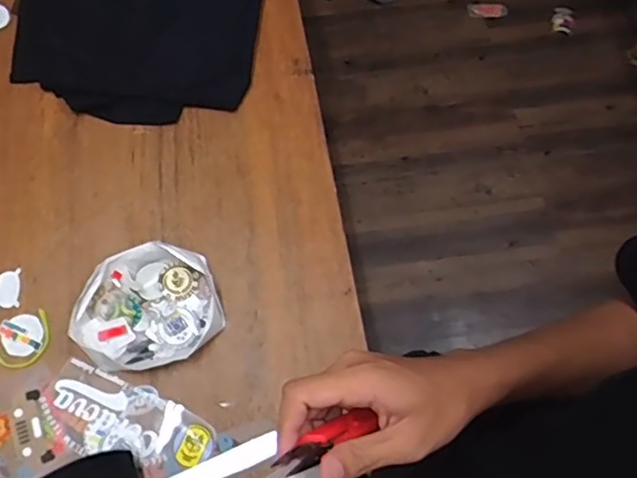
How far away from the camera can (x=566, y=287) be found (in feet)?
5.60

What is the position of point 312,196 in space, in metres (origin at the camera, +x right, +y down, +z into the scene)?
(-0.010, -0.066, 0.898)

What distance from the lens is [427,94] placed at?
1864 mm

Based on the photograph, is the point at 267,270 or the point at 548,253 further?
the point at 548,253

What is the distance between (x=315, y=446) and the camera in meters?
0.36

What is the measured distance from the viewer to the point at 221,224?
872 millimetres

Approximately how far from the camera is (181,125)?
924mm

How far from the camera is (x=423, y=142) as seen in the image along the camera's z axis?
6.018 ft

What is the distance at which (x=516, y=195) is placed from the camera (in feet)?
5.90

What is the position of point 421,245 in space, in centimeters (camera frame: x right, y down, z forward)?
(30.4, 1.9, 173.7)

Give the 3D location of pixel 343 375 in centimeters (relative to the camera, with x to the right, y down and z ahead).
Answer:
(1.4, 8.0, 34.1)

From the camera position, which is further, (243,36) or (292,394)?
(243,36)

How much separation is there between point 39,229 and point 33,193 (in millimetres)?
60

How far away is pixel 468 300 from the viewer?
1.69 metres

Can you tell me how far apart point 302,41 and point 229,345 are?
52.2 cm

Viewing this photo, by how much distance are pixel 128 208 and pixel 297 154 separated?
10.78 inches

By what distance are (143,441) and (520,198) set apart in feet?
4.54

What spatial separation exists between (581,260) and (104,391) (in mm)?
1417

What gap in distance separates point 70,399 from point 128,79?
49.7 centimetres

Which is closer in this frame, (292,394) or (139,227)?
(292,394)

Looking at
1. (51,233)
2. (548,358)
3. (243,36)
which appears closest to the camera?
(548,358)

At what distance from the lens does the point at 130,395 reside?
30.78 inches

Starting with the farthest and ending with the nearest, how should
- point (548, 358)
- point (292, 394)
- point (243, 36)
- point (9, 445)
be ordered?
point (243, 36) > point (9, 445) > point (548, 358) > point (292, 394)
